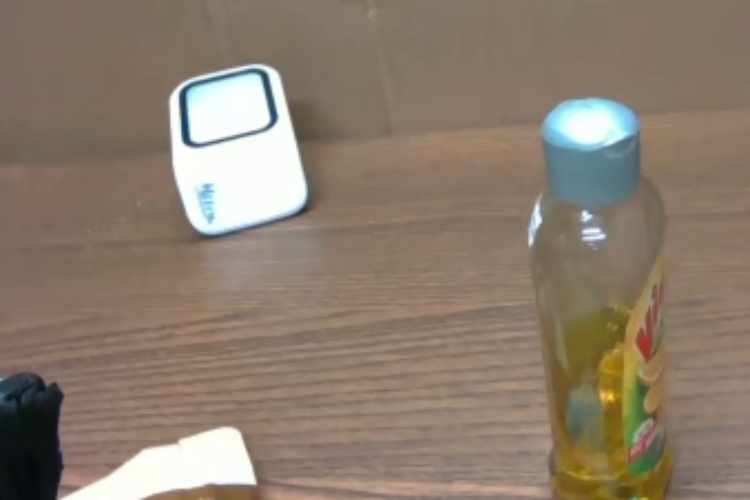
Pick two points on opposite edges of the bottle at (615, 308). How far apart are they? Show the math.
Real span ≈ 4.1 cm
Endpoints: (538, 310), (659, 307)
Span in the image = √((659 - 538)² + (310 - 307)²) = 121 px
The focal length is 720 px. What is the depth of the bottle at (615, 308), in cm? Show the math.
Depth = focal length × real span / span in the image = 720 × 4.1 / 121 = 24.4 cm
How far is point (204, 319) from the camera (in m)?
0.443
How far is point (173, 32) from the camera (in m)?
0.656
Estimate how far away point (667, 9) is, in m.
0.572
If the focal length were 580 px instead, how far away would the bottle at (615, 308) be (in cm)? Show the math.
Depth = focal length × real span / span in the image = 580 × 4.1 / 121 = 19.7 cm
